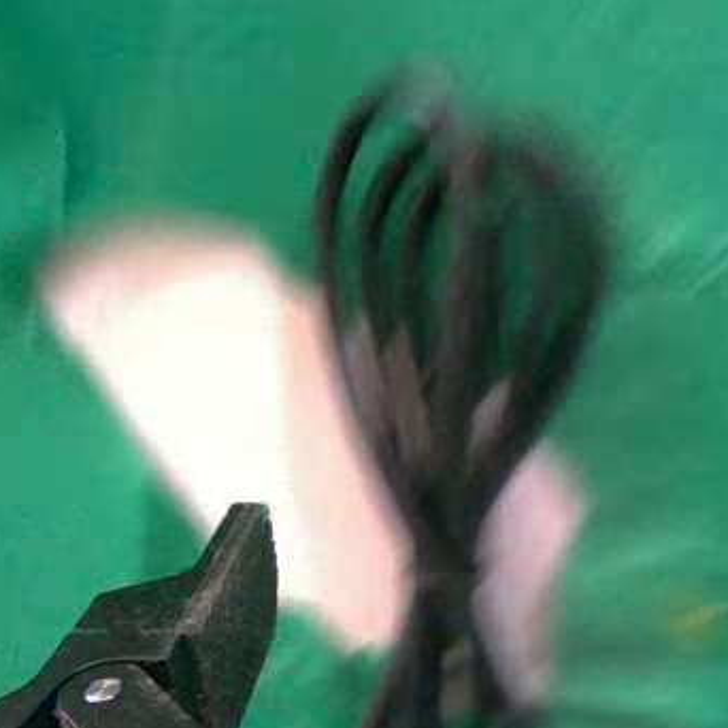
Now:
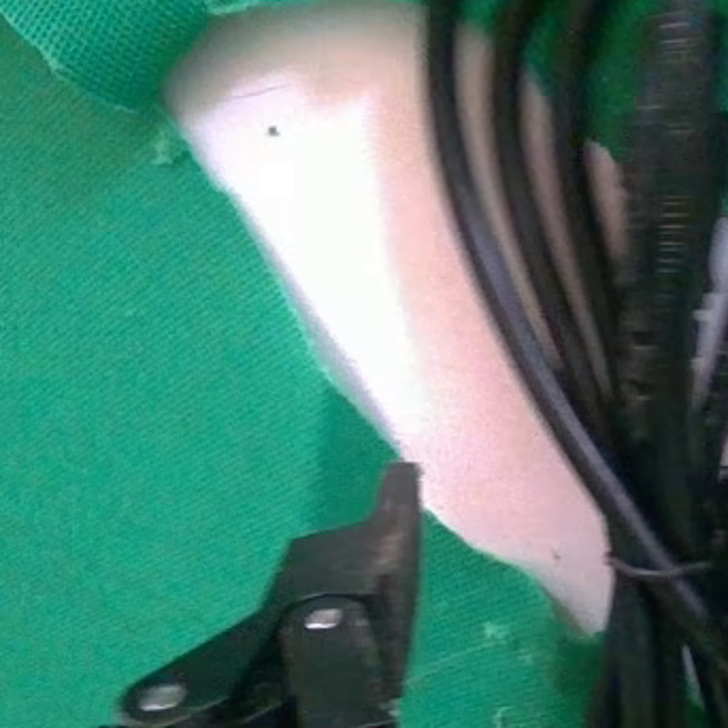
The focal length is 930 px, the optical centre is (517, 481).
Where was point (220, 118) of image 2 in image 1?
[74, 294]
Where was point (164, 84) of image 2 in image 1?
[35, 274]
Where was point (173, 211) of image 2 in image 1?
[45, 362]
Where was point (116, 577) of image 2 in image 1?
[11, 656]
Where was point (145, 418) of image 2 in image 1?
[30, 520]
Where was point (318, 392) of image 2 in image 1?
[154, 486]
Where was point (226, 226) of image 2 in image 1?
[83, 370]
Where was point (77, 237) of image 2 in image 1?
out of view
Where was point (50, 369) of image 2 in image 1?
out of view
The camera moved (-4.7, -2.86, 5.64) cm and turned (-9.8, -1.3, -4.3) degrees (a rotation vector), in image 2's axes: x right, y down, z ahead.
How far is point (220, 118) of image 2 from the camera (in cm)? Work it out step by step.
Same point in image 1: (74, 294)
Lens distortion: small
Without the rotation = (74, 294) rotated by (9.8, 1.3, 4.3) degrees = (99, 90)
Parallax in x = 99 - 220 = -121 px
Pixels from centre = 99 - 517 = -418 px
Depth = (focal length × move right - pixels from centre × move ahead) / parallax = (930 × (-4.7) - (-418) × 5.64) / (-121) = (-4371 - (-2357.52)) / (-121) = -2013.48 / (-121) = 16.6 cm
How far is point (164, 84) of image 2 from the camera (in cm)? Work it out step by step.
Same point in image 1: (35, 274)
Lens distortion: small
Without the rotation = (35, 274) rotated by (9.8, 1.3, 4.3) degrees = (58, 65)
Parallax in x = 58 - 164 = -106 px
Pixels from centre = 58 - 517 = -459 px
Depth = (focal length × move right - pixels from centre × move ahead) / parallax = (930 × (-4.7) - (-459) × 5.64) / (-106) = (-4371 - (-2588.76)) / (-106) = -1782.24 / (-106) = 16.8 cm
